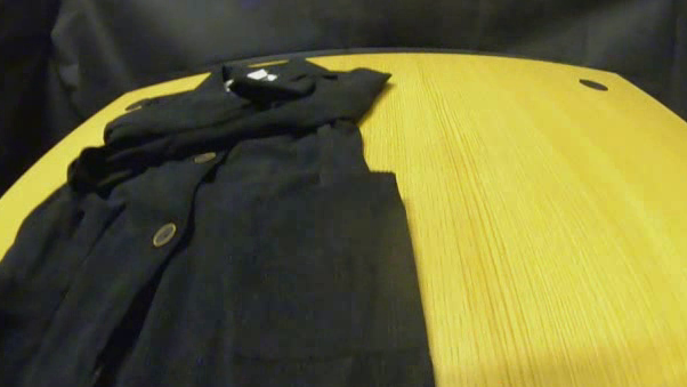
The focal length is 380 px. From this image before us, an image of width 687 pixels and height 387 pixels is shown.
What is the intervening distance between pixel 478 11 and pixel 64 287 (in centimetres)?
97.1

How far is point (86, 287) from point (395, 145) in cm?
29.3

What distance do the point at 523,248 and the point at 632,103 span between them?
19.57 inches

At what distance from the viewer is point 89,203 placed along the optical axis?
30.7 centimetres

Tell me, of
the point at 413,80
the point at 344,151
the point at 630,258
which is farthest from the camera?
the point at 413,80

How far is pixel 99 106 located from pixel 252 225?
1062 mm

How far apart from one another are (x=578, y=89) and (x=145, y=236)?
24.56 inches

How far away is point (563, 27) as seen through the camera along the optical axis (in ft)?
2.50

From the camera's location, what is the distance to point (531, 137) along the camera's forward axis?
349mm

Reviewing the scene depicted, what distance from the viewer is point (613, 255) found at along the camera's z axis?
199mm

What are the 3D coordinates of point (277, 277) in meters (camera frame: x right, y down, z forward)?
(-0.039, 0.055, 0.215)

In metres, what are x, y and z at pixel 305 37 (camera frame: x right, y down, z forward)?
(-0.102, -0.456, 0.876)

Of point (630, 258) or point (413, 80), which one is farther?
point (413, 80)

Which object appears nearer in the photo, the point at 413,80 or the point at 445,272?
the point at 445,272

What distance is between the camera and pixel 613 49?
0.76m

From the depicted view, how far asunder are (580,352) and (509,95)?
1.366 ft

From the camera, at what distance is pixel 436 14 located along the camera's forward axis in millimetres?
807

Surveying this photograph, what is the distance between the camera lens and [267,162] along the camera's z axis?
0.35 meters

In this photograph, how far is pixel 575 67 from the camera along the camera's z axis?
63.4 centimetres

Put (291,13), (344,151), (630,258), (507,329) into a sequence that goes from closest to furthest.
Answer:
(507,329), (630,258), (344,151), (291,13)

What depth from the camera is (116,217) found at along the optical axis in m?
0.29

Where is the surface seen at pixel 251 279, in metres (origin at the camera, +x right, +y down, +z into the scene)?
(-0.056, 0.056, 0.216)

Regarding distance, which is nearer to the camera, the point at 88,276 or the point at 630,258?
the point at 630,258
